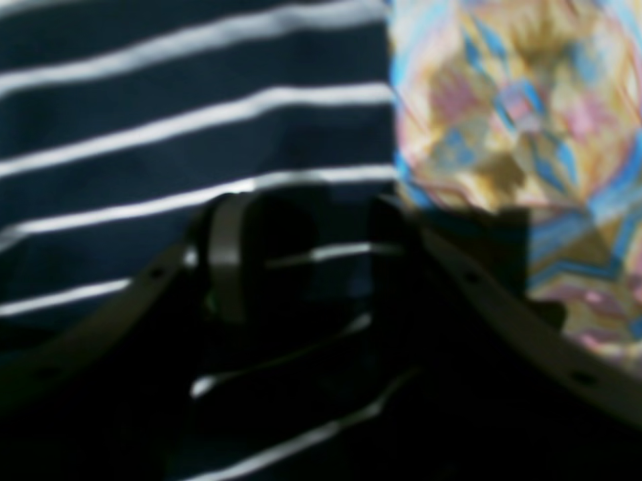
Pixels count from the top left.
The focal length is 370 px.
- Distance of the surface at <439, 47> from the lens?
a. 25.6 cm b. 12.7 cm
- b. 12.7 cm
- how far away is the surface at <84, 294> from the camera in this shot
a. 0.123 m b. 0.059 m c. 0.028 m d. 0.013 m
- a. 0.123 m
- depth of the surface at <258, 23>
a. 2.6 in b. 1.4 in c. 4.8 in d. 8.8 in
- c. 4.8 in
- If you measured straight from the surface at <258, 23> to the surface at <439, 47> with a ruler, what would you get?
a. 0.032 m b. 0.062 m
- b. 0.062 m
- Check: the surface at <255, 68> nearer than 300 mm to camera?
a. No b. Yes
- b. Yes
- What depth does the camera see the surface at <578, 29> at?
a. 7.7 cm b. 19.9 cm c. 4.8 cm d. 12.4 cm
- d. 12.4 cm
